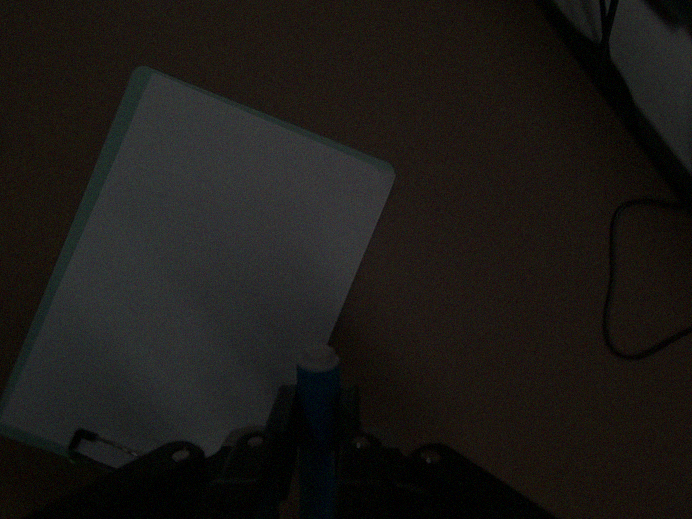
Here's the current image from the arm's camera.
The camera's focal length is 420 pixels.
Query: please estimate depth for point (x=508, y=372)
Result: about 13.3 inches
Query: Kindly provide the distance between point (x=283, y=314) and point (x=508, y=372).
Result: about 7.4 inches
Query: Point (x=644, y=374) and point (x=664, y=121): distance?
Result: about 8.4 inches
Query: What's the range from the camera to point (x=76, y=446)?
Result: about 12.6 inches
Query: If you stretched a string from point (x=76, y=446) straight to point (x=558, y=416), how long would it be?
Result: about 15.0 inches
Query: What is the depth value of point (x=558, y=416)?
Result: about 13.3 inches
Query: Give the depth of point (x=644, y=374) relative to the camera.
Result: about 13.4 inches
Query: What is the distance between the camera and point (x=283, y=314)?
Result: about 13.0 inches
